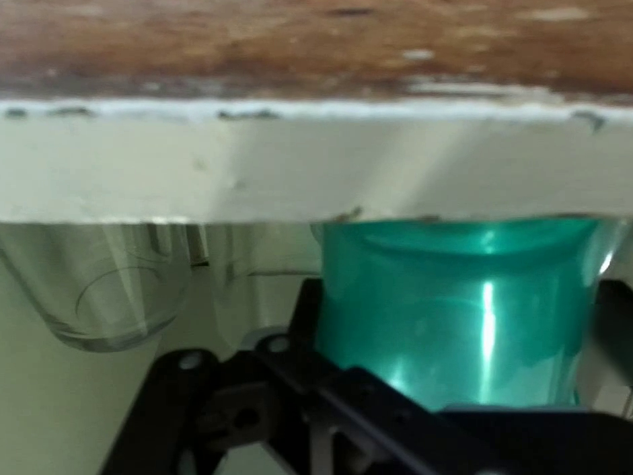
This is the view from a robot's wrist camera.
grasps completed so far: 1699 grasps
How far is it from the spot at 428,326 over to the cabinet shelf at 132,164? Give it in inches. 3.4 inches.
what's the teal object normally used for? holding drinks
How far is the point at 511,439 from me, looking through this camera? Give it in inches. 3.3 inches.
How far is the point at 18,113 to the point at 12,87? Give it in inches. 0.4 inches.
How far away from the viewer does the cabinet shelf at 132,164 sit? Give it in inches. 3.2 inches.
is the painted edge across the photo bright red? no, it's whitish
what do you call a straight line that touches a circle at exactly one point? a tangent
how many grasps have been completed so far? 1699 grasps have been completed so far.
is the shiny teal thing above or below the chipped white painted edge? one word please below
